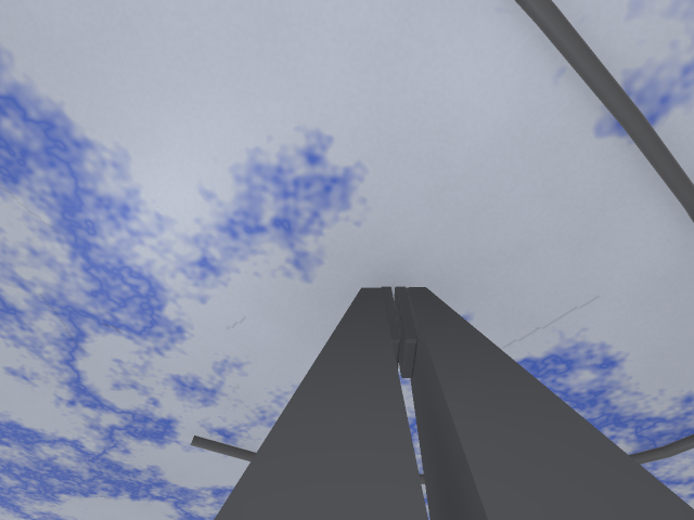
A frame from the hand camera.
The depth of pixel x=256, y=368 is 4.0 in.
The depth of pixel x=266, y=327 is 3.6 in.
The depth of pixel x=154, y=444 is 5.0 in.
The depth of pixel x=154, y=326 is 3.7 in.
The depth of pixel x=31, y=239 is 3.2 in.
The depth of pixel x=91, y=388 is 4.3 in.
